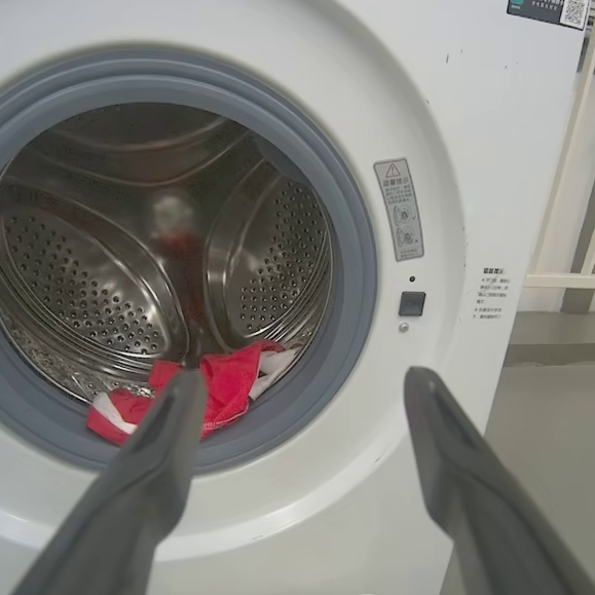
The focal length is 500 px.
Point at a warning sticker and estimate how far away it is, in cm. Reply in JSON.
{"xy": [391, 171], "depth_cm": 39.2}
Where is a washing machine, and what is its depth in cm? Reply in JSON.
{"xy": [48, 165], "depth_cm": 66.5}
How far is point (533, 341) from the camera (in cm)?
154.9
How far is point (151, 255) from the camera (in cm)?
74.1
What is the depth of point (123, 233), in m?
0.722
